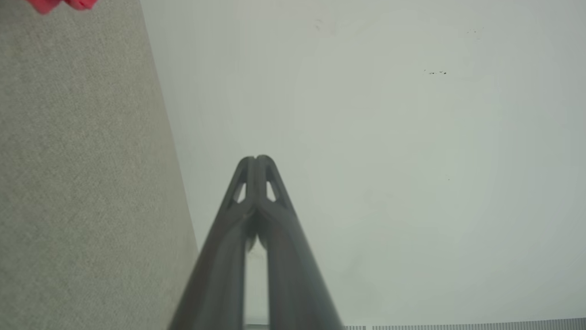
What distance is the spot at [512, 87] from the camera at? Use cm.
Its depth is about 59.6cm.
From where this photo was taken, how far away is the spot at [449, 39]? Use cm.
53.2cm, roughly.
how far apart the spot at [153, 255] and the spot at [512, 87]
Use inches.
They're about 28.4in apart.
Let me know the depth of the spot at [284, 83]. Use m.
I'd say 0.565m.
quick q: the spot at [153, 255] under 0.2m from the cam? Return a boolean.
False
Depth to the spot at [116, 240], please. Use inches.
Looks like 9.3in.
